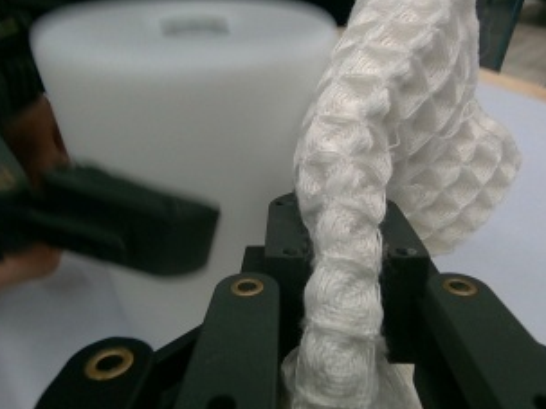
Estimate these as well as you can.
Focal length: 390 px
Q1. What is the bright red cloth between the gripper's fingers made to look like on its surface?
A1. The cloth is white, not red, and it has a waffle-like texture.

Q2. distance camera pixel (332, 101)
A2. Approximately 8.7 cm.

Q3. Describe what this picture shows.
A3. A black gripper holds a textured white cloth above a pale surface, with a large white rounded object behind it and part of a hand at the left edge.

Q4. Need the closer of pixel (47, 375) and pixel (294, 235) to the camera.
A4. Pixel (294, 235).

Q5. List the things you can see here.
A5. white cloth, black gripper, white rounded object, part of a hand, pale surface

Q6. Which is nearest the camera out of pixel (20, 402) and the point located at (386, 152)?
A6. The point located at (386, 152).

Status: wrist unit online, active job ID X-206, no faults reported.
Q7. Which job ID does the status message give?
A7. The active job ID is X-206.

